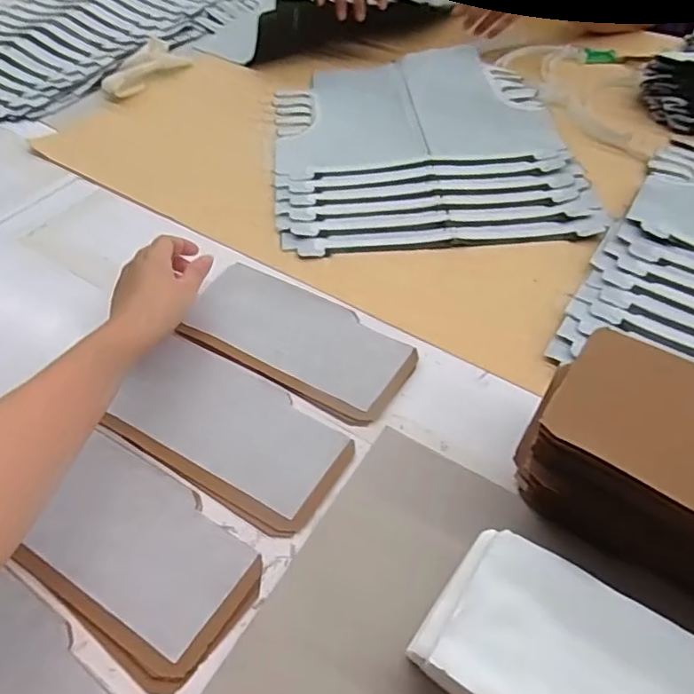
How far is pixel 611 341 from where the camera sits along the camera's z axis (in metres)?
0.371

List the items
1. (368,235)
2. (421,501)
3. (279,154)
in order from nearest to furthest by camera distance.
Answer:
(421,501)
(368,235)
(279,154)

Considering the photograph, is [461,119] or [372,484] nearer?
[372,484]

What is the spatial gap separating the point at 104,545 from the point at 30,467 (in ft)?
0.299

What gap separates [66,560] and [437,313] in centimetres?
36.9

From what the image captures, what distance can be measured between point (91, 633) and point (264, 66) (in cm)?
81.3

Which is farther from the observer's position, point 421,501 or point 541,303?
point 541,303

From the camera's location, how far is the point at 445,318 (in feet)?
1.771

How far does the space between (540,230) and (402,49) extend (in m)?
0.433

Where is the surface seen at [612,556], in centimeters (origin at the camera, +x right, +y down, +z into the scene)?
(17.9, 14.1, 37.7)

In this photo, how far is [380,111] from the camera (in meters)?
0.768

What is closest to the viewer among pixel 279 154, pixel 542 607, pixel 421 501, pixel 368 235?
pixel 542 607

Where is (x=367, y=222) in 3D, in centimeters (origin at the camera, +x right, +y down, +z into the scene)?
(2.4, -14.2, 64.0)

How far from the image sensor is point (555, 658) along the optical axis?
1.040ft

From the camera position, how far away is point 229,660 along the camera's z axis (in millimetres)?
355

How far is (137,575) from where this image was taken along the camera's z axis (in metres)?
0.388

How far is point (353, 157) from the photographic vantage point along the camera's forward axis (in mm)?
713

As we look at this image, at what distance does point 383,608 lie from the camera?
1.217ft

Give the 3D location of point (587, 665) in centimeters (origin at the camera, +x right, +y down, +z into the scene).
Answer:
(13.5, 17.8, 31.3)

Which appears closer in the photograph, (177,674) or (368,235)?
(177,674)

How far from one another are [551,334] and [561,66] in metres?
0.551

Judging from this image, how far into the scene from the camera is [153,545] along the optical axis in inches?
15.77

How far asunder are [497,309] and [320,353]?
0.581ft
